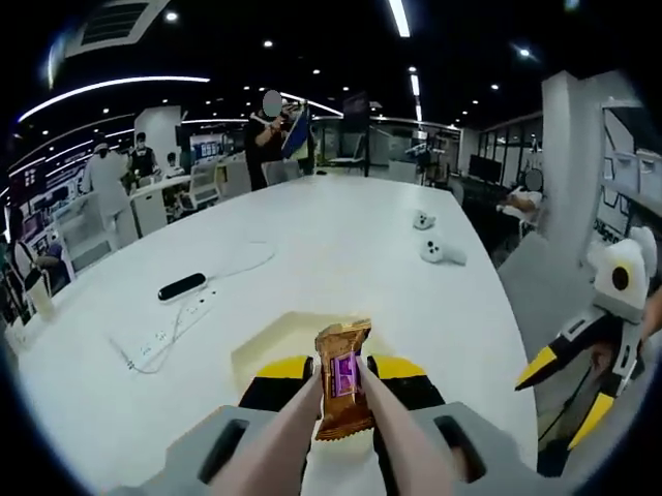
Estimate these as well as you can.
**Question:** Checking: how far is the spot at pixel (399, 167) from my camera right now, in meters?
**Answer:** Approx. 4.660 meters

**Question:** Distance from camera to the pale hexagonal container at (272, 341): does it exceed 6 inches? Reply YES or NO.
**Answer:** YES

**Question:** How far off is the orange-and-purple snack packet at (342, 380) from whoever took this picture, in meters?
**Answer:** Approx. 0.091 meters

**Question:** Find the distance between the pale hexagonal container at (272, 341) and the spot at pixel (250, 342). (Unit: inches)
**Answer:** Approx. 1.4 inches

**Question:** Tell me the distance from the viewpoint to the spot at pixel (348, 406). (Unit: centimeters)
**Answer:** Approx. 8.2 centimeters

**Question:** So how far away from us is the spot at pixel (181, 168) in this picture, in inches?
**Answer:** Approx. 111.2 inches

